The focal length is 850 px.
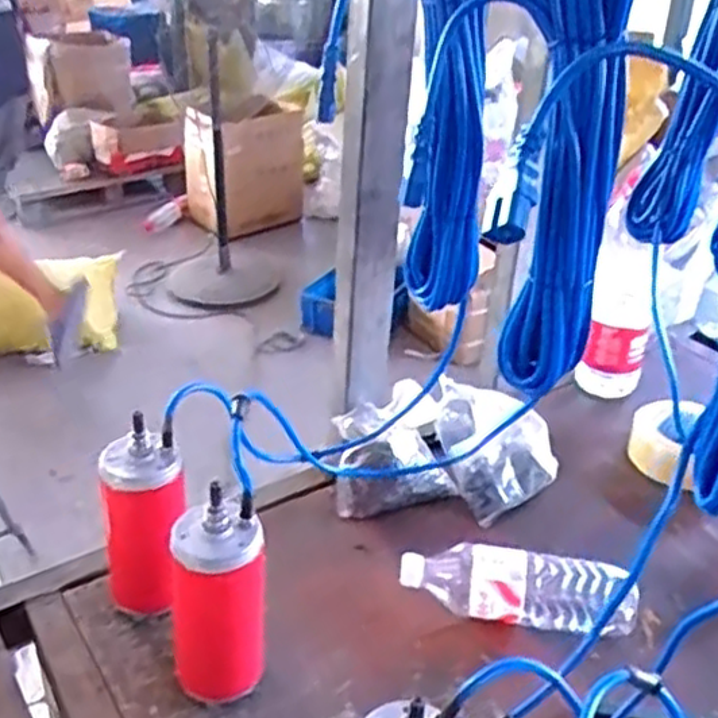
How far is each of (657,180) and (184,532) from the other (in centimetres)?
57.3

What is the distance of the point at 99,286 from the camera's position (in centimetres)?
277.5

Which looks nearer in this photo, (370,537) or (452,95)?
(452,95)

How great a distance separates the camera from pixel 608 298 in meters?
1.074

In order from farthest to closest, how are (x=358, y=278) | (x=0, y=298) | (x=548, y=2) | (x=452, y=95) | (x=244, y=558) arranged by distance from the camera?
(x=0, y=298)
(x=358, y=278)
(x=244, y=558)
(x=452, y=95)
(x=548, y=2)

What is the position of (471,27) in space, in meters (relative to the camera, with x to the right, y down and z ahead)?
(0.079, -0.232, 0.585)

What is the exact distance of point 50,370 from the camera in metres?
2.487

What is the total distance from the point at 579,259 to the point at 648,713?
404 millimetres

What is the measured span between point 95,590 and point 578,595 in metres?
0.476

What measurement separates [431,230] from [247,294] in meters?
2.262

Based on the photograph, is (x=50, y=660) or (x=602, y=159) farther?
(x=50, y=660)

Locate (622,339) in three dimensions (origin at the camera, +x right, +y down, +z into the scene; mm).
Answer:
(347, -26, 1127)

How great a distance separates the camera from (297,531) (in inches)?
38.12

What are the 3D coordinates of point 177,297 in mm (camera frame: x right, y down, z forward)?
(-610, -207, 2836)

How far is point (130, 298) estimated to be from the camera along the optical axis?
9.258 feet

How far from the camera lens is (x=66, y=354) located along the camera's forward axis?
8.299 feet

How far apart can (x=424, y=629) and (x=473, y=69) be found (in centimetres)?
52.2

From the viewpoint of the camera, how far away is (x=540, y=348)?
0.646 m

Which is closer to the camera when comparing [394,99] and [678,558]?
[394,99]

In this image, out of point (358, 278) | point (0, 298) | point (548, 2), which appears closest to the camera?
point (548, 2)

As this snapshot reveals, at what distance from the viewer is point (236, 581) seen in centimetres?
70.6

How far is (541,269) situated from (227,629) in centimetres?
40.2

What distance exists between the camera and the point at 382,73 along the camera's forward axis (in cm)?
79.1
